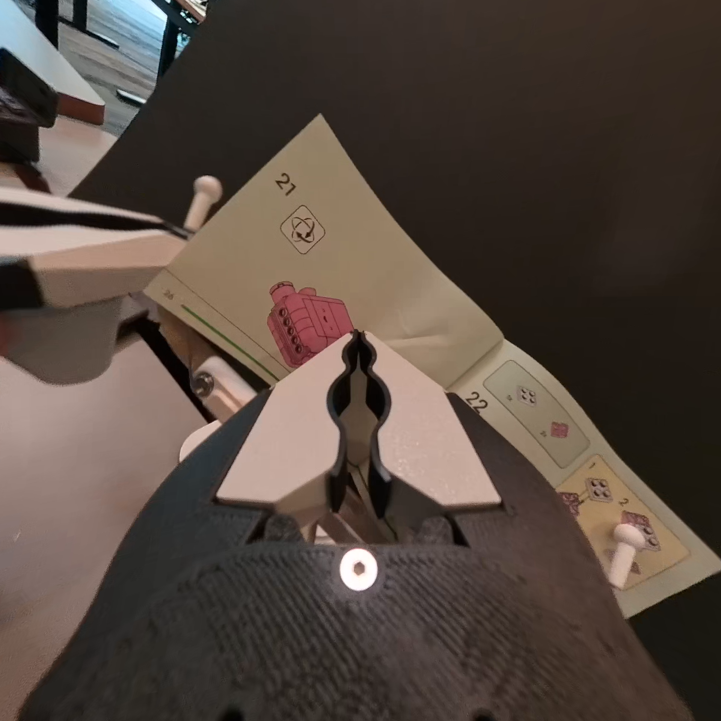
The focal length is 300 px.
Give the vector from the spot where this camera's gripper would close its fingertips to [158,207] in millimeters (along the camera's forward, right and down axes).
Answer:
(-7, -98, -60)

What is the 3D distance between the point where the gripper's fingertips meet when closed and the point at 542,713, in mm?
131

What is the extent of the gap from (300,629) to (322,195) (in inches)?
5.67

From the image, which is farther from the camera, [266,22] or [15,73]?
[15,73]

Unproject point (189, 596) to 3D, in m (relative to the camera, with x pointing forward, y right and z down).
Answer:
(0.047, -0.026, 0.036)

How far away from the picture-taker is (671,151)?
0.119 meters

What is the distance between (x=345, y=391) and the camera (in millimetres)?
105

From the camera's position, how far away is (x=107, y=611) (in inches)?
1.90

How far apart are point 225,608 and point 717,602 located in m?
0.231

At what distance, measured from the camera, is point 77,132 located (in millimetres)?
463

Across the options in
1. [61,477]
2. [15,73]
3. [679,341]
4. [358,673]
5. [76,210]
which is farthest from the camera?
[15,73]

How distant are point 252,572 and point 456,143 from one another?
160 millimetres

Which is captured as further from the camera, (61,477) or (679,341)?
(61,477)

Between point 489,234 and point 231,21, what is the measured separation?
148 mm

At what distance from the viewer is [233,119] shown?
0.445 ft

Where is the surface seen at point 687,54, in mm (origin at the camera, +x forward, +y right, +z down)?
(114, 123, -115)

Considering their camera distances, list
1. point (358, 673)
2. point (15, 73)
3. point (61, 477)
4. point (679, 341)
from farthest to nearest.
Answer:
point (15, 73) → point (61, 477) → point (679, 341) → point (358, 673)

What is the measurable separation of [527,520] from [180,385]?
318 millimetres

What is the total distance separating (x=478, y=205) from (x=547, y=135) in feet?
0.119

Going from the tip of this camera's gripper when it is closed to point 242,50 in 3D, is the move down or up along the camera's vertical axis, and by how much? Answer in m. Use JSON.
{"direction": "up", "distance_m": 0.122}

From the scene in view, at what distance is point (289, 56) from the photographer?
0.130 metres

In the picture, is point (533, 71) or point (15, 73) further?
point (15, 73)

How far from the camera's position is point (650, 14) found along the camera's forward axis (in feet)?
0.372

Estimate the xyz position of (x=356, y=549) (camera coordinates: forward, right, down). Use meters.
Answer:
(0.053, -0.001, 0.033)

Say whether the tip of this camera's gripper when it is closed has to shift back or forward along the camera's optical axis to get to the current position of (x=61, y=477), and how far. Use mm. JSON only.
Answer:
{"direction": "forward", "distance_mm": 53}

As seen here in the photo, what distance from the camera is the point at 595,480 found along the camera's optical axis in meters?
0.143

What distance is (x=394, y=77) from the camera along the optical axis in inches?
4.98
